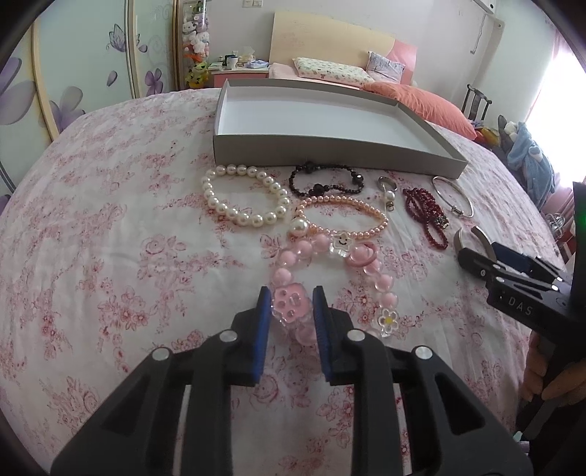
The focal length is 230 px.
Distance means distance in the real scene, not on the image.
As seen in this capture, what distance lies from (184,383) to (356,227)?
15.3cm

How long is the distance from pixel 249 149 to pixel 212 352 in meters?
0.161

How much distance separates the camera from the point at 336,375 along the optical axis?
0.064 meters

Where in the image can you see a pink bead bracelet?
(322, 271)

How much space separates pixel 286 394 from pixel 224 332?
0.055 m

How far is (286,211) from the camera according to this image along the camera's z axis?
0.171m

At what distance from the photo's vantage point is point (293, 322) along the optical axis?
0.118 metres

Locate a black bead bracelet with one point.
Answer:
[326, 179]

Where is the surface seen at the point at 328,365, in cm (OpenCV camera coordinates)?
(1.3, 4.3, 6.8)

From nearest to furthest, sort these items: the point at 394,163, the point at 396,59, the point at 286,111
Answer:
the point at 394,163, the point at 286,111, the point at 396,59

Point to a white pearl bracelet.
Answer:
(244, 196)

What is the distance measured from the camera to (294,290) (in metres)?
0.126

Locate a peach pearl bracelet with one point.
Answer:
[342, 216]

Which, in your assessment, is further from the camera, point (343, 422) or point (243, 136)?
point (243, 136)

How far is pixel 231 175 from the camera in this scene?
0.188 m

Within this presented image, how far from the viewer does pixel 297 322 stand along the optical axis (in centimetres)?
11.8

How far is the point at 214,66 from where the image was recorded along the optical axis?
55.02 inches

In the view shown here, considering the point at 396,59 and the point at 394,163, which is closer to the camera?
the point at 394,163

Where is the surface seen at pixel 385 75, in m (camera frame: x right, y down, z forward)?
(0.899, -1.563, 1.599)

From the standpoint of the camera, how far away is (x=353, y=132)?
0.271 meters

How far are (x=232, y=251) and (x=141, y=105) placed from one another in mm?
368
